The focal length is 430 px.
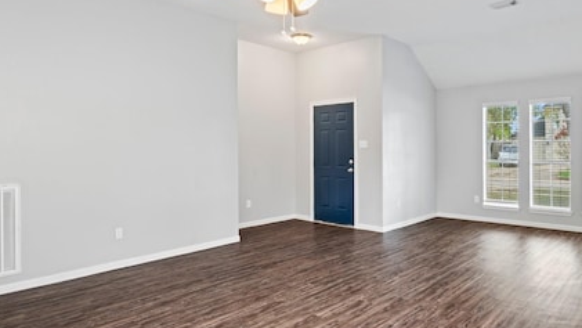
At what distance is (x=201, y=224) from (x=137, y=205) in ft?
2.84

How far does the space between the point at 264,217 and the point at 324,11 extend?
3.62m

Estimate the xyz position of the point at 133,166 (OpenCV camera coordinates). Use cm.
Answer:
(-173, 2, 490)

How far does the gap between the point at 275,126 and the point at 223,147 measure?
191 centimetres

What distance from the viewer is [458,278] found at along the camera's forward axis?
4153 mm

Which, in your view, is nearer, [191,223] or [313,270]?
[313,270]

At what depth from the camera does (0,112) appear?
160 inches

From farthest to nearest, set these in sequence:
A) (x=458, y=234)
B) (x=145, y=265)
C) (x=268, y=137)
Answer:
1. (x=268, y=137)
2. (x=458, y=234)
3. (x=145, y=265)

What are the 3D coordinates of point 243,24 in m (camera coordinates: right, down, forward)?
(-0.63, -1.92, 5.84)

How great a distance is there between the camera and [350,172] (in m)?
6.82

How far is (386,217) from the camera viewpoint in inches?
255

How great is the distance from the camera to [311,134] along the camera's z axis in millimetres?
7458

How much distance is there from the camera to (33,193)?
424 cm

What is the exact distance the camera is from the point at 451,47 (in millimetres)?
6552

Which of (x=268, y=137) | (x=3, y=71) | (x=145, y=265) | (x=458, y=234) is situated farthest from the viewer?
(x=268, y=137)

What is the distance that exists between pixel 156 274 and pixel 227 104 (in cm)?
231

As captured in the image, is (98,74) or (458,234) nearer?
(98,74)

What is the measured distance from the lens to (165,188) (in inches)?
203

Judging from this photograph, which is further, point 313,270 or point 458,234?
point 458,234

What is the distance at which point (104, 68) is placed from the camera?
183 inches

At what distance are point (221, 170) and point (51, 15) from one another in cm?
251

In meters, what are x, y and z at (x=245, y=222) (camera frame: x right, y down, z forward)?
(-0.72, 0.94, 7.08)

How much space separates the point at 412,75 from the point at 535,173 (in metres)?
2.58
